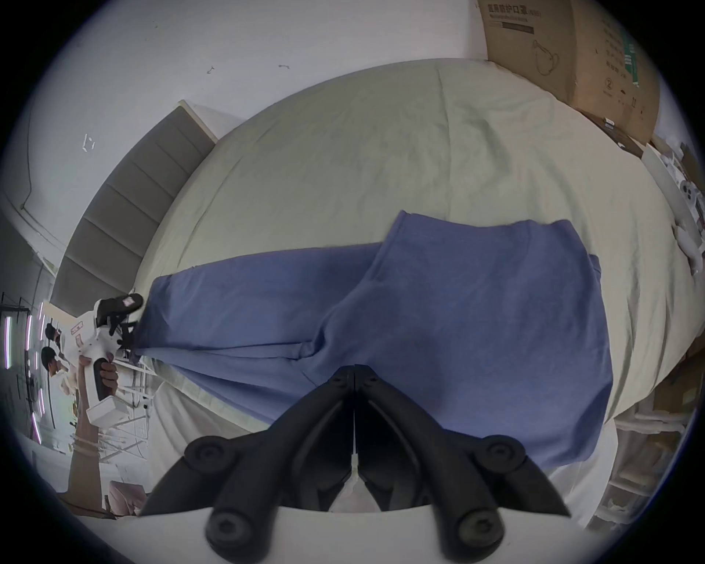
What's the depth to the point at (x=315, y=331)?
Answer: 17.2 centimetres
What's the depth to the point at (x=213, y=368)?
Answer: 20.2 centimetres
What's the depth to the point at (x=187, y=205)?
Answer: 48.5 centimetres
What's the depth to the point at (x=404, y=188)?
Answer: 20.8 centimetres
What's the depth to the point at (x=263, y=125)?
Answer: 55.7 centimetres
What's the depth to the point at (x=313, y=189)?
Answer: 26.0 centimetres
